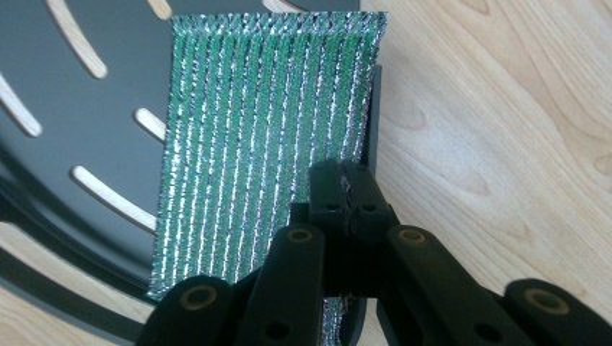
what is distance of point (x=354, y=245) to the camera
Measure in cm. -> Approximately 8.0 centimetres.
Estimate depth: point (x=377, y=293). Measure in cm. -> Approximately 8.0 centimetres.
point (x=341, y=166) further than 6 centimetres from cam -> Yep.
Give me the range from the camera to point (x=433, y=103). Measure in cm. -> Approximately 15.3 centimetres.
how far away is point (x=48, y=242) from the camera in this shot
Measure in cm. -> Approximately 13.9 centimetres.
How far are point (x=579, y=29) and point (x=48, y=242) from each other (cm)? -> Approximately 27.2 centimetres.
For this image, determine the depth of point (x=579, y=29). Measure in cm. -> Approximately 15.5 centimetres.
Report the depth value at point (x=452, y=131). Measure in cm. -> Approximately 15.6 centimetres.
